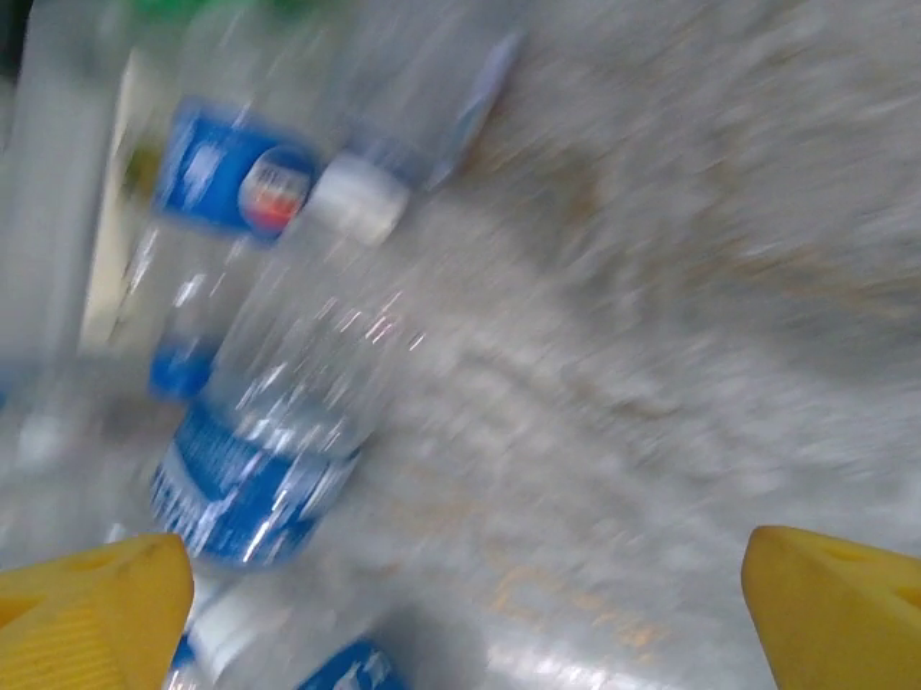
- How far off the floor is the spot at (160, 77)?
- 0.044 meters
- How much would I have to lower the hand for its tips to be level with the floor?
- 0.121 meters
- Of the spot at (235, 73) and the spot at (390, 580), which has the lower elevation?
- the spot at (390, 580)
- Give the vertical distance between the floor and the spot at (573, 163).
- 0.000 meters
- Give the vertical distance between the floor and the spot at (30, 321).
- 0.055 meters
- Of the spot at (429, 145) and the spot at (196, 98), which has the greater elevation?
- the spot at (196, 98)
